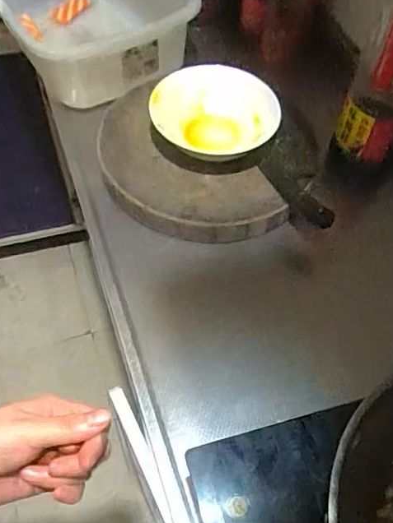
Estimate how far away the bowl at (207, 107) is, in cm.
75.9
